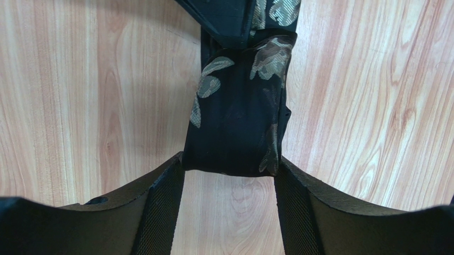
Tell me how far the end effector's fingertips are from the coil at [237, 117]. Answer in centimetres. Answer in a sentence. The Euclidean distance from the gripper fingertips to the coil at [237, 117] is 4.7 centimeters.
